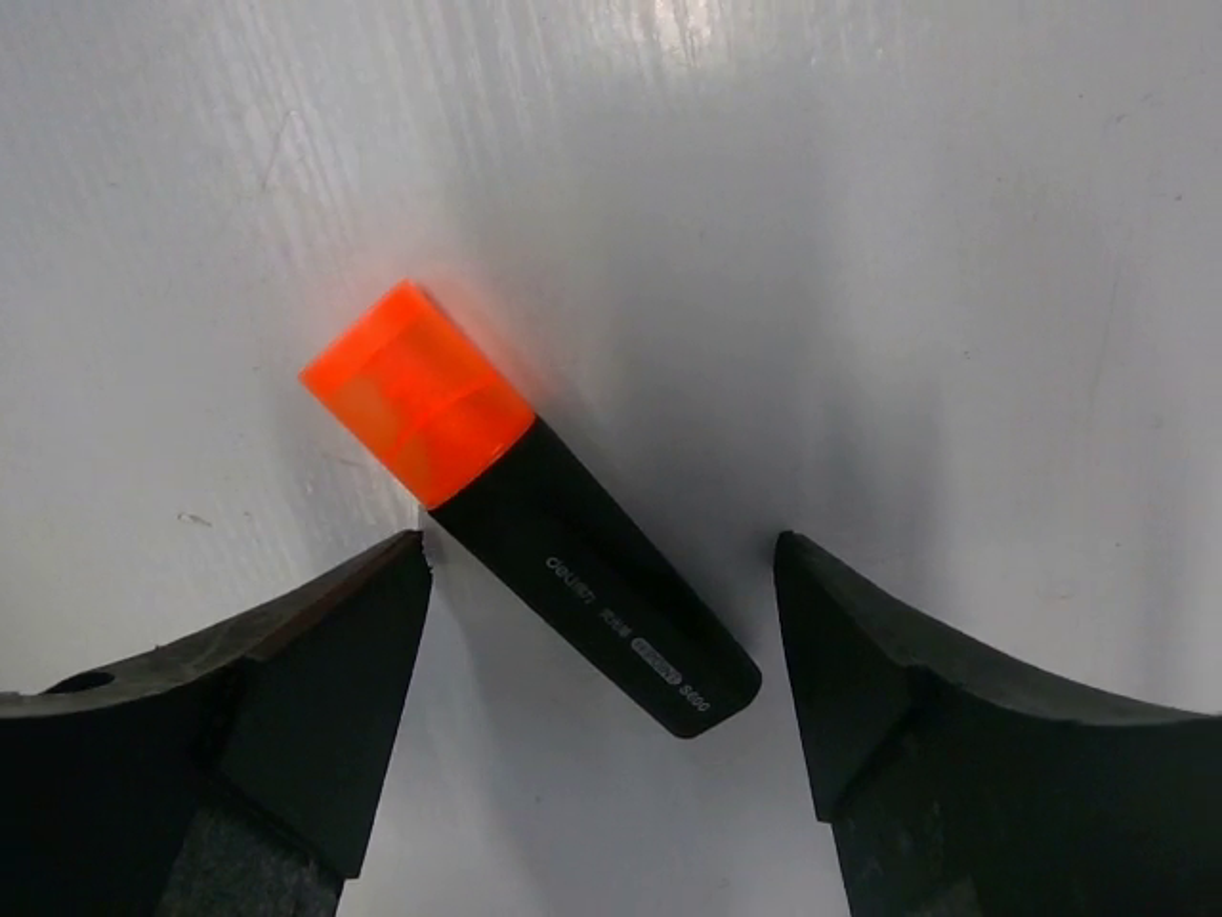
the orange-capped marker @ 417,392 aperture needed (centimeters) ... 2.4
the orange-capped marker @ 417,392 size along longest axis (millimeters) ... 103
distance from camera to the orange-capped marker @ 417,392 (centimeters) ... 12.4
